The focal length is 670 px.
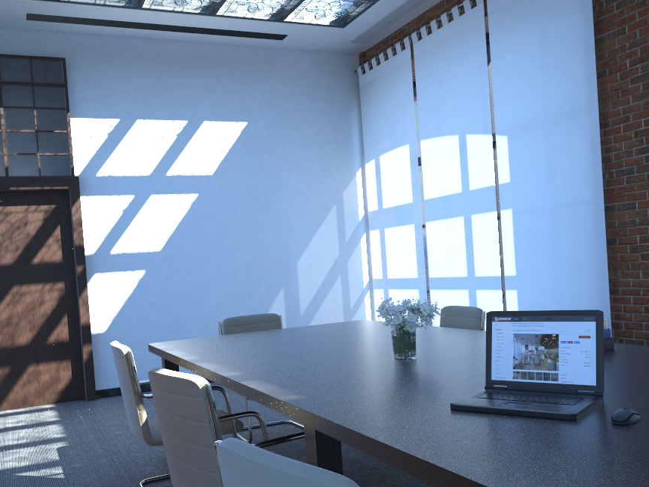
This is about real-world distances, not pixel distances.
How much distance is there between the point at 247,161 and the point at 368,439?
6599 millimetres

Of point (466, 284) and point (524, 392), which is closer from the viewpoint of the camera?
point (524, 392)

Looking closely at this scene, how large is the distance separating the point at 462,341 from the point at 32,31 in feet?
19.4

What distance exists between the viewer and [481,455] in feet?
5.20

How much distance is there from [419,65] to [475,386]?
568 centimetres

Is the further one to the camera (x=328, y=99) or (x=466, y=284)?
(x=328, y=99)

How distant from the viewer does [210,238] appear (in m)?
7.89

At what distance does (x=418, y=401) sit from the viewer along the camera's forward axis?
7.37ft

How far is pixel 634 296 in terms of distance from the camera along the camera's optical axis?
5170mm

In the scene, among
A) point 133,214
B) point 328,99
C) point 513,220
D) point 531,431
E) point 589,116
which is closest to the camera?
point 531,431

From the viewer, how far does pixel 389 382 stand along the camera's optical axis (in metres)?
2.63

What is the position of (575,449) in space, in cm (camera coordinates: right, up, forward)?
(60, -49, 159)

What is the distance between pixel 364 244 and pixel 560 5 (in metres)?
3.95

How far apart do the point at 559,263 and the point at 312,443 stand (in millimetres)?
3974

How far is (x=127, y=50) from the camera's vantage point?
762 centimetres

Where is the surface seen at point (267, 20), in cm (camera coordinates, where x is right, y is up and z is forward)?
(-63, 244, 749)

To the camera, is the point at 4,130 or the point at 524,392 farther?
the point at 4,130

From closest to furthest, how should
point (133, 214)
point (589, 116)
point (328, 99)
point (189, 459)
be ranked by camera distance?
point (189, 459), point (589, 116), point (133, 214), point (328, 99)

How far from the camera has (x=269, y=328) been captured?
5.51m

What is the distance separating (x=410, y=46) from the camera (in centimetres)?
767

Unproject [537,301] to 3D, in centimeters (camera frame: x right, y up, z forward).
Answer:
(191, -52, 600)

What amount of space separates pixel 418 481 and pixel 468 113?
4.09 meters

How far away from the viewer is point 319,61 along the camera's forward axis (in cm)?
864
